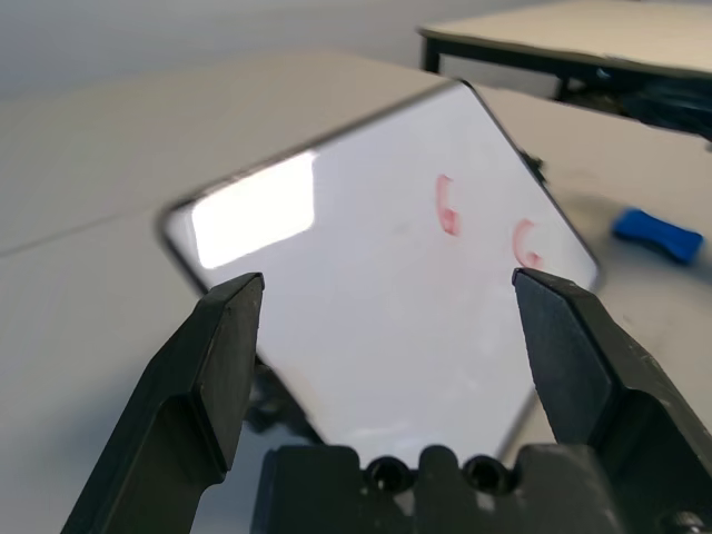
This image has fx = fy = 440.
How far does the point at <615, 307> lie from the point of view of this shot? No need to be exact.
~35 cm

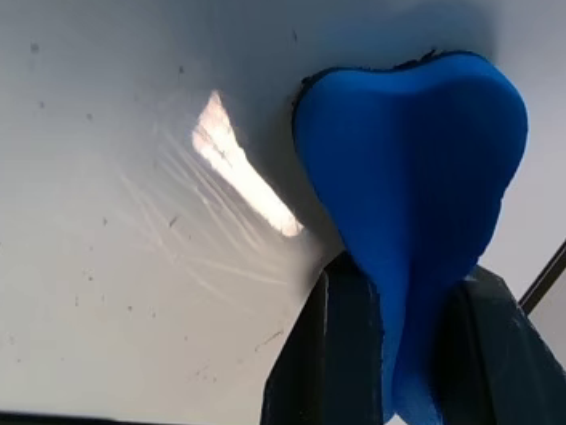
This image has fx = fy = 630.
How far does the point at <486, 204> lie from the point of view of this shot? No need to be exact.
~10 cm

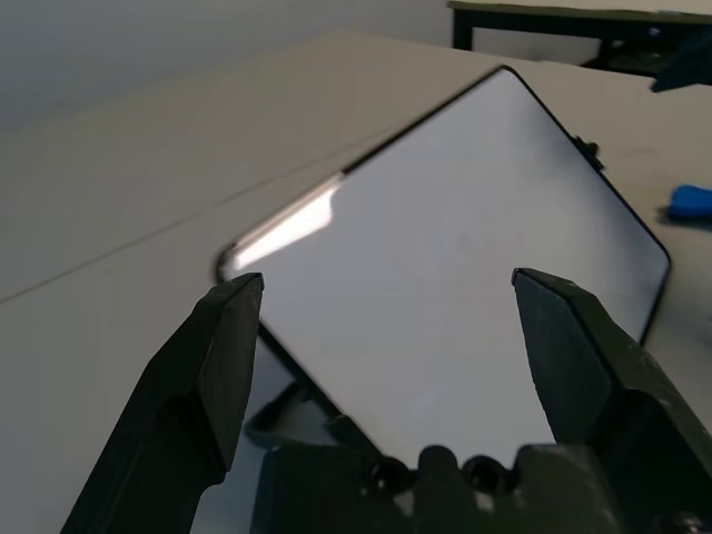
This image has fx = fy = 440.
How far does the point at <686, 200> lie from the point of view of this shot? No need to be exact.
~36 cm

